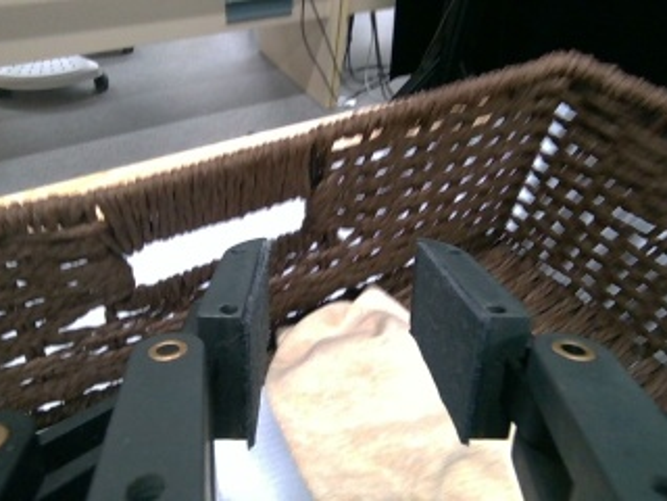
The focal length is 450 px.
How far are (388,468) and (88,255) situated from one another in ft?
0.42

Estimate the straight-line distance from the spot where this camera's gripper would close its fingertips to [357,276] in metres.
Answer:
0.13

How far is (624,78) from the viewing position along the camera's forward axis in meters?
0.22

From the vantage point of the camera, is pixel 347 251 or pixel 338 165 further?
pixel 347 251

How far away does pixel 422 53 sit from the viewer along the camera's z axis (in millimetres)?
1478

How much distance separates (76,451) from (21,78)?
182.8cm

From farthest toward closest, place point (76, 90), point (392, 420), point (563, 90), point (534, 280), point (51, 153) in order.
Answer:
point (76, 90) > point (51, 153) > point (534, 280) > point (563, 90) > point (392, 420)

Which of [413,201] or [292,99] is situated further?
[292,99]

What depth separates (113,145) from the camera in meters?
1.40

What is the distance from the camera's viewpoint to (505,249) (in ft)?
0.96

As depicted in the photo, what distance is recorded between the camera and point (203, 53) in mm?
1936

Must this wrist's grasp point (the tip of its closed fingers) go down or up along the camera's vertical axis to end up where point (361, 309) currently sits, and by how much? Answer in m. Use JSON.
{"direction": "down", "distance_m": 0.022}

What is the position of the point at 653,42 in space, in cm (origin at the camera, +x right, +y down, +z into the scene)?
(69.5, -45.3, 104.5)

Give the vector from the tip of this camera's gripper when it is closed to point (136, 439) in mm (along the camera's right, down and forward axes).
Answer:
(-22, 14, -64)

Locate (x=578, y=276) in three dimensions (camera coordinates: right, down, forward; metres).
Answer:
(0.135, 0.014, 0.263)

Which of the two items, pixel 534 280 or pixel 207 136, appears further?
pixel 207 136

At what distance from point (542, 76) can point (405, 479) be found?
19.5 cm

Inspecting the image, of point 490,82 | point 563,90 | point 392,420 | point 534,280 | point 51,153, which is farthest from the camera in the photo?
point 51,153

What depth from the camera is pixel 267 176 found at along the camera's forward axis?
17.3 cm

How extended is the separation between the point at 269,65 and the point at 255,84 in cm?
18.7

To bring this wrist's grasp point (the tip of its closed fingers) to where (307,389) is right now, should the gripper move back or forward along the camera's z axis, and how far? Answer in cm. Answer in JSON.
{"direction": "forward", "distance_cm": 5.8}

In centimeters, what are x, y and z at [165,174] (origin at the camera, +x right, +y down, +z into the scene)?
(-5.8, -2.6, 15.3)

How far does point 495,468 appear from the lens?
0.17 m

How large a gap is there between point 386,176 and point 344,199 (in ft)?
0.08

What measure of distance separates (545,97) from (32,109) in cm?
178.4

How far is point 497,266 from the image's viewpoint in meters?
0.28

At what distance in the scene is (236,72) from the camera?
1.83 metres
